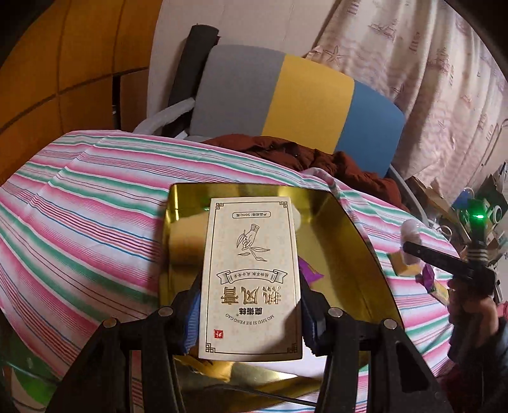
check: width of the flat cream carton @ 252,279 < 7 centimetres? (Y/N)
Y.
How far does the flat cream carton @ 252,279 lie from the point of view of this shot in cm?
Its depth is about 9.7 centimetres.
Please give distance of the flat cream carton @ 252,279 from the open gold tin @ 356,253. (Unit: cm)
The distance is about 24.8 centimetres.
